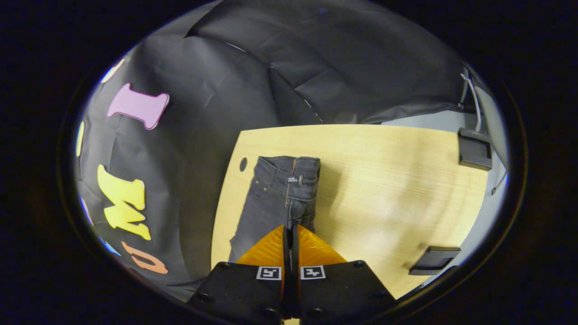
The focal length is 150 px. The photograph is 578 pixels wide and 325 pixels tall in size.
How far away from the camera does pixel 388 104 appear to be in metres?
0.714

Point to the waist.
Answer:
[289,164]

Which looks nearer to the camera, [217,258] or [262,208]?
[262,208]

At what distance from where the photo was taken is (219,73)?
1.580 feet

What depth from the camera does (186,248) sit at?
0.442 metres

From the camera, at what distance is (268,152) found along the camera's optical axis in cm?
38.9

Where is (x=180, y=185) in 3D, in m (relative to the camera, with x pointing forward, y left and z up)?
(0.433, 0.418, -0.085)

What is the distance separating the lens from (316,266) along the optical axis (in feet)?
0.207

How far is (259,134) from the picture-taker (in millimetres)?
463

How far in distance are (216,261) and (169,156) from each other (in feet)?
1.833

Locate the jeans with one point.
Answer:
(282,193)

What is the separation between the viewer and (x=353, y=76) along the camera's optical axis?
597mm

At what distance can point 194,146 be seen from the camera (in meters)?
0.466

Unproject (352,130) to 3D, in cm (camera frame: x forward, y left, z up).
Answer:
(23.2, -11.1, 7.2)

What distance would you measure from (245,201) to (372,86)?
35.93 inches

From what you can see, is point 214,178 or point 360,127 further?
point 214,178

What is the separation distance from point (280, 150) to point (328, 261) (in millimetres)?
311

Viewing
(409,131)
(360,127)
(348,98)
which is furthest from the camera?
(348,98)

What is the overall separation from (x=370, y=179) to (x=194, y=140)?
22.60 inches
